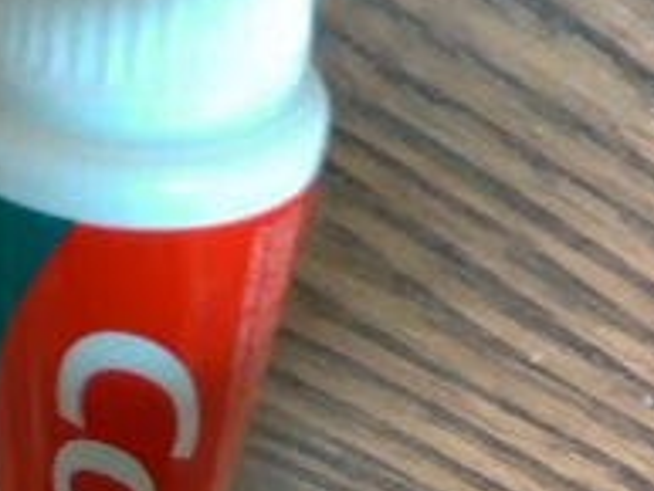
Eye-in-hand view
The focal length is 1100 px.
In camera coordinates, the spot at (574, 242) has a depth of 92 mm.
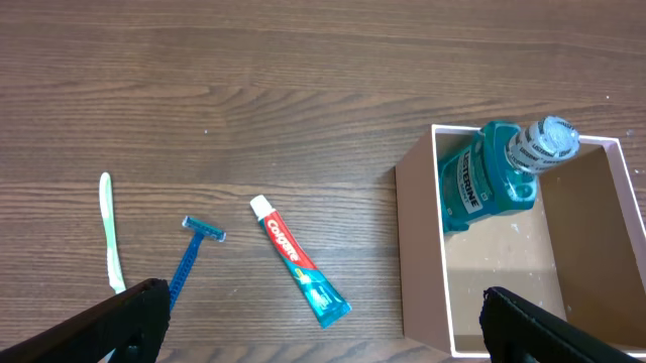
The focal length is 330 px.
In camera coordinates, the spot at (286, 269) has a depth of 332 mm.
